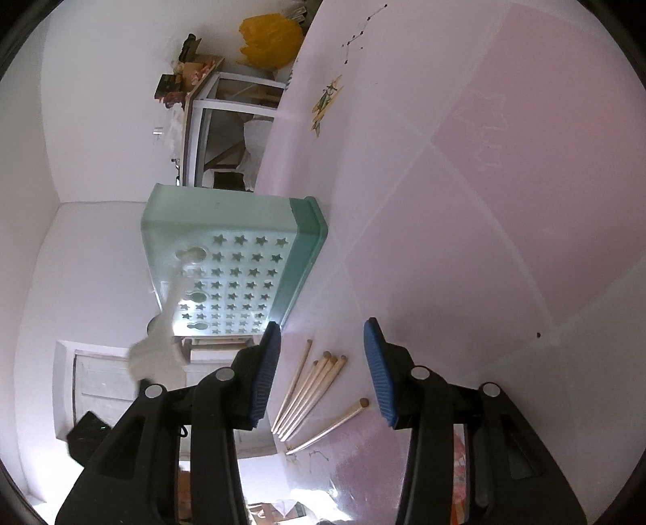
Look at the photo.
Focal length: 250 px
please estimate depth for the spot at 469,177
Use centimetres. Just the number.
Answer: 8.0
Depth of the spot at 305,244 from the viewer? Use centimetres. Just the number.
Answer: 19.6
Find the pink table and give the pixel.
Answer: 464,202
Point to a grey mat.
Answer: Not found
